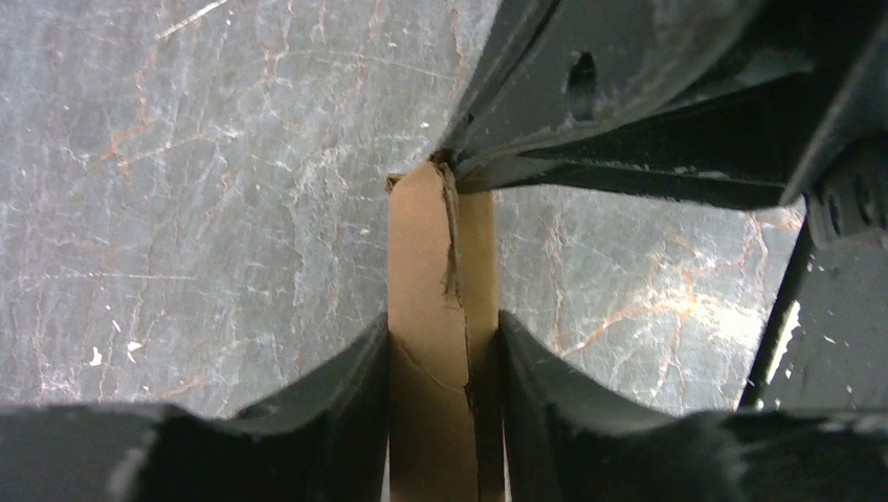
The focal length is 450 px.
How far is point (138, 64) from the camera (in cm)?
29.6
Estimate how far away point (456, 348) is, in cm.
11.1
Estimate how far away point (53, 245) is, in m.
0.286
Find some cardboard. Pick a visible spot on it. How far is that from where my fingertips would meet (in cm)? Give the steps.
Where the fingertips would meet: at (445, 308), depth ≈ 14.9 cm
Cardboard: at (445, 429), depth ≈ 11.0 cm
Forward = object depth − fingertip depth = 11.0 − 14.9 = -3.9 cm
Right of the fingertips ≈ 0.1 cm
Down from the fingertips ≈ 2.5 cm
Total distance = √(forward² + right² + down²) = √((-3.9)² + 0.1² + 2.5²) = 4.6 cm
